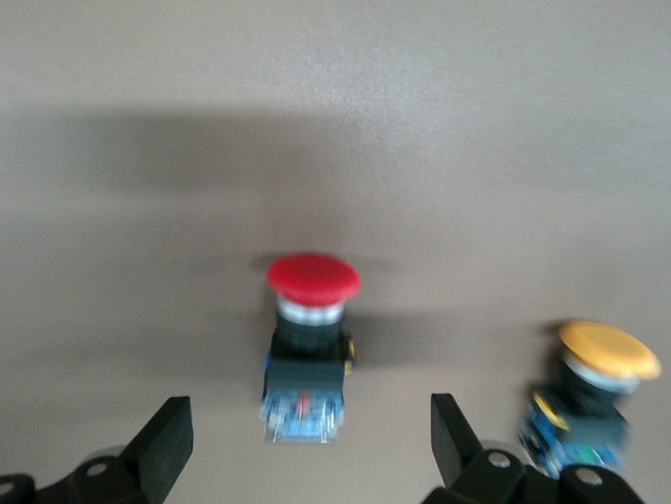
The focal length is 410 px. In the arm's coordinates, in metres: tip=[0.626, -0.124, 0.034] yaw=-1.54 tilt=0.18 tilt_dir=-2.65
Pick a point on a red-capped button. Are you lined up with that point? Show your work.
Red-capped button: at (308, 278)
Spot straight below the gripper: (310, 393)
Error right in the image ≈ 0.001 m
Error up in the image ≈ 0.049 m
Image right, in the arm's axes = (cos(yaw), sin(yaw)) = (cos(-1.54), sin(-1.54)) = (0.031, -1.000)
Image up, in the arm's axes = (-sin(yaw), cos(yaw)) = (1.000, 0.031)
Move = error right × image right + error up × image up = 0.001 × (0.031, -1.000) + 0.049 × (1.000, 0.031) = (0.049, 0.001) m
New position = tip + move = (0.626, -0.124) + (0.049, 0.001) = (0.675, -0.123) m
Distance to move = √(0.049² + 0.001²) = 0.049 m
Lined up (within 0.02 m)? 0.049 ≥ 0.02, so no
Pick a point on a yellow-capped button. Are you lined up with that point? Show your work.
Yellow-capped button: at (609, 351)
Spot straight below the gripper: (310, 393)
Error right in the image ≈ 0.135 m
Error up in the image ≈ 0.009 m
Image right, in the arm's axes = (cos(yaw), sin(yaw)) = (cos(-1.54), sin(-1.54)) = (0.031, -1.000)
Image up, in the arm's axes = (-sin(yaw), cos(yaw)) = (1.000, 0.031)
Move = error right × image right + error up × image up = 0.135 × (0.031, -1.000) + 0.009 × (1.000, 0.031) = (0.013, -0.135) m
New position = tip + move = (0.626, -0.124) + (0.013, -0.135) = (0.639, -0.259) m
Distance to move = √(0.013² + (-0.135)²) = 0.136 m
Lined up (within 0.02 m)? 0.136 ≥ 0.02, so no
